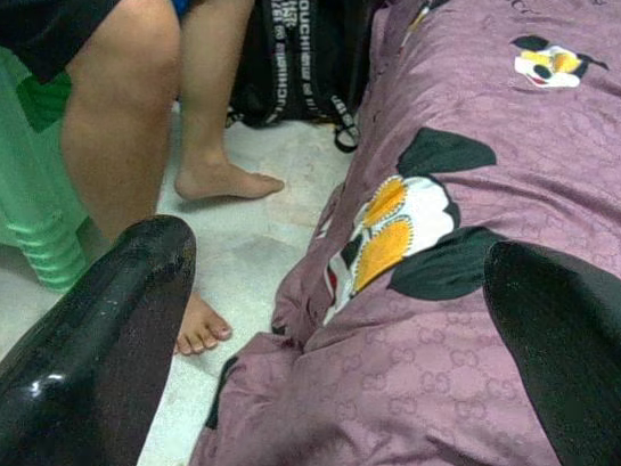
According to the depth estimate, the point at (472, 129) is 487mm from the camera.
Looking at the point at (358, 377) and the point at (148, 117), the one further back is the point at (148, 117).
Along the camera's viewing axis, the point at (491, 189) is 408mm out.
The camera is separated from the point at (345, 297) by 411mm.
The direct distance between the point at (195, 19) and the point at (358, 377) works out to 684mm.
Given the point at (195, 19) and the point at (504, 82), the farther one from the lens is the point at (195, 19).
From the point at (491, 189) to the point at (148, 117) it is 368mm.
